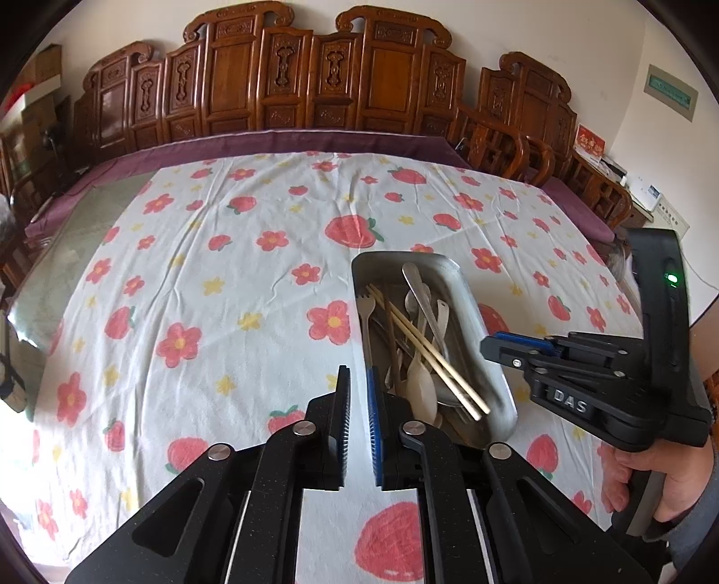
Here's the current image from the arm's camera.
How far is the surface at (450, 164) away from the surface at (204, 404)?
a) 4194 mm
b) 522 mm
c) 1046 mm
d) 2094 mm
c

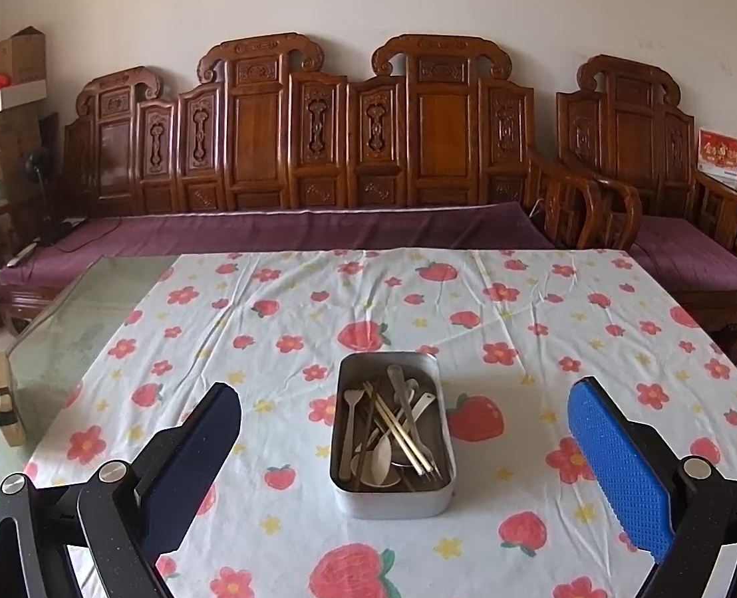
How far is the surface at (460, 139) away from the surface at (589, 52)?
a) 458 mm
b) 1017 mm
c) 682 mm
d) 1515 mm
c

